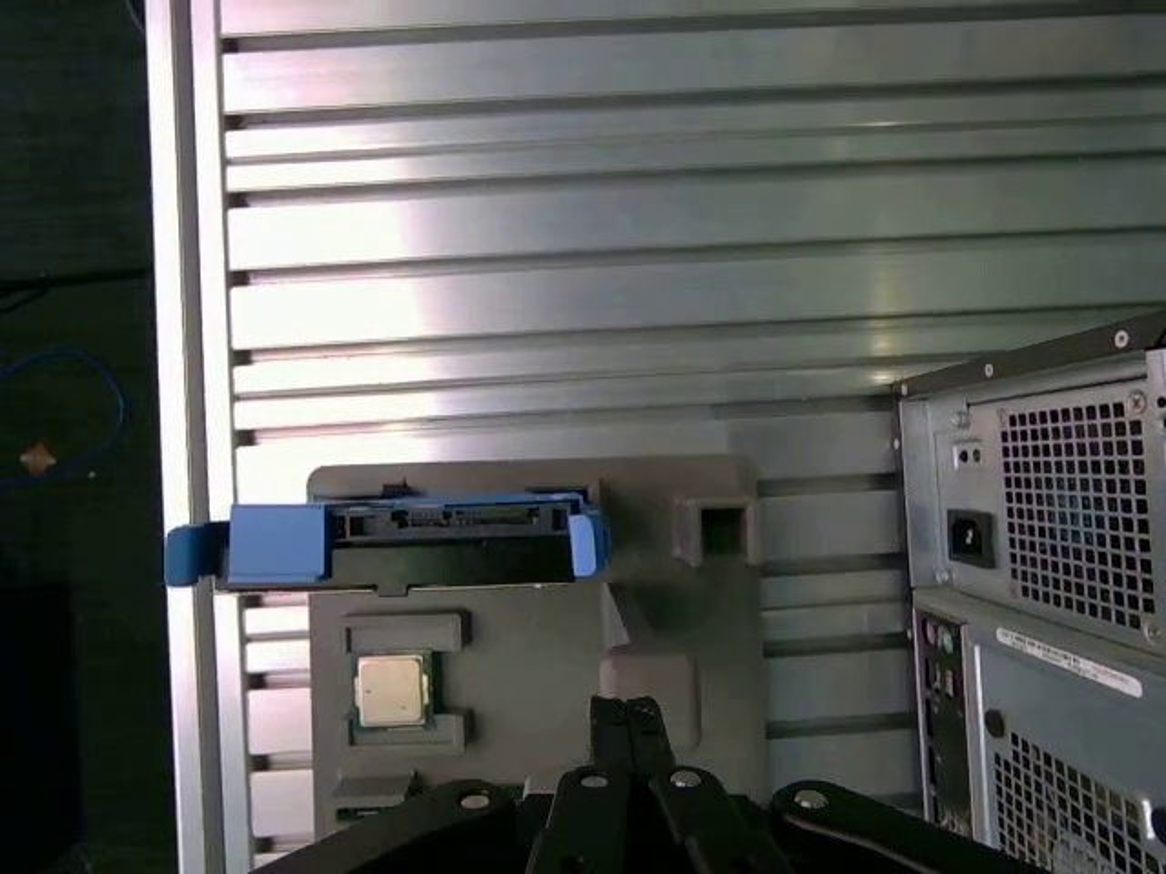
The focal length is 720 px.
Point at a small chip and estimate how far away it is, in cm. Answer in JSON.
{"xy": [387, 689], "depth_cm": 32.9}
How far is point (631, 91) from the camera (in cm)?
36.0
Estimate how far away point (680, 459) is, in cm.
35.0
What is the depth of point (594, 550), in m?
0.189
